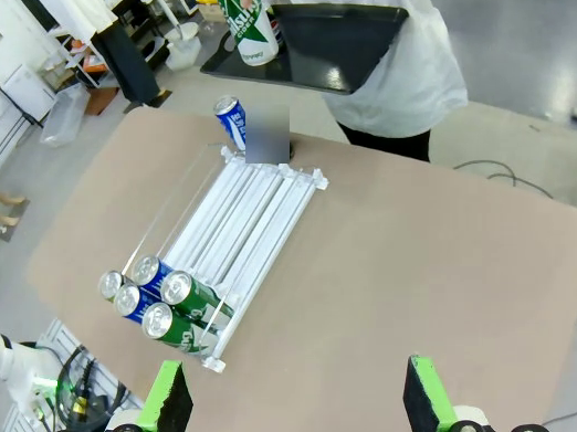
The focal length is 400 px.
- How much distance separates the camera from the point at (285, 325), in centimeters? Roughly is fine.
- 61 centimeters
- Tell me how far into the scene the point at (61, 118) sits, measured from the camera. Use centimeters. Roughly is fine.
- 320 centimeters
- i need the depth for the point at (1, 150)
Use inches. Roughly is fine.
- 138 inches
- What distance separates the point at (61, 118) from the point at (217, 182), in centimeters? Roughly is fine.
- 319 centimeters
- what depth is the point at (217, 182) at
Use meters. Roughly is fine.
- 0.81 meters
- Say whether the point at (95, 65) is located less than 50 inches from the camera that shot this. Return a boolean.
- false
